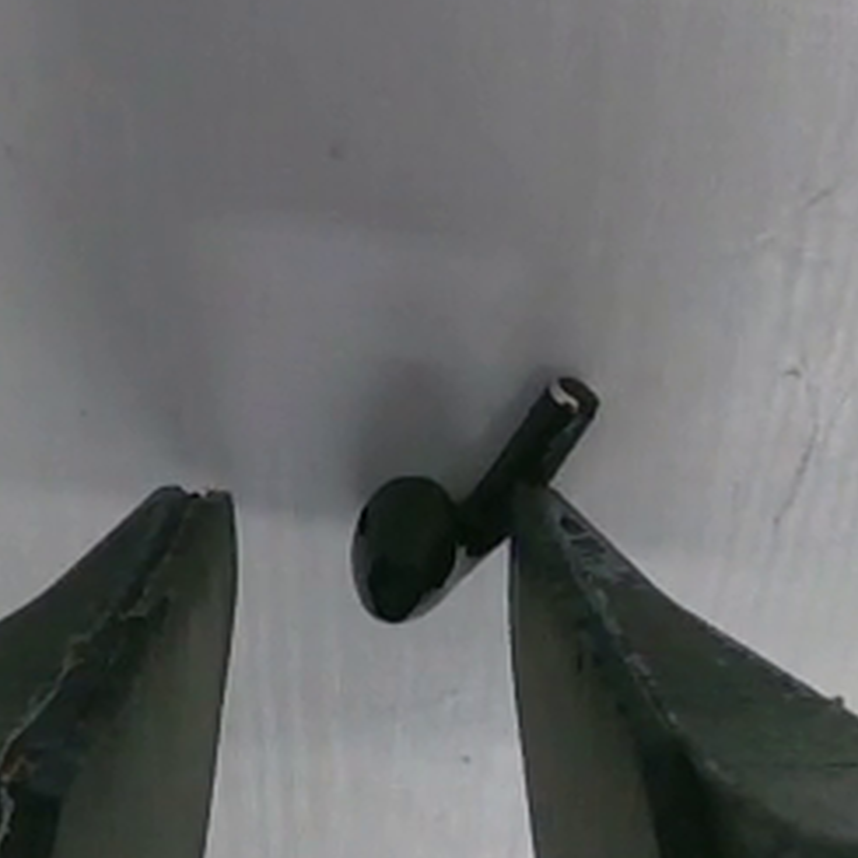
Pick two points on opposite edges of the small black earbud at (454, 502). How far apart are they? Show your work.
Actual span ≈ 3.4 cm
Opposite edges: (357, 593), (582, 383)
Span in the image = √((582 - 357)² + (593 - 383)²) = 308 px
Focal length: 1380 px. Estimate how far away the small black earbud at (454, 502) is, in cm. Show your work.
Depth = focal length × actual span / span in the image = 1380 × 3.4 / 308 = 15.2 cm
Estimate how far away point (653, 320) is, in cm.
14.2
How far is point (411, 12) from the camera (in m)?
0.13
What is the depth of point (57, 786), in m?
0.07
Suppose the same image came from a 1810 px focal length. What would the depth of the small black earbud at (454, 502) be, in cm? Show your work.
Depth = focal length × actual span / span in the image = 1810 × 3.4 / 308 = 20.0 cm
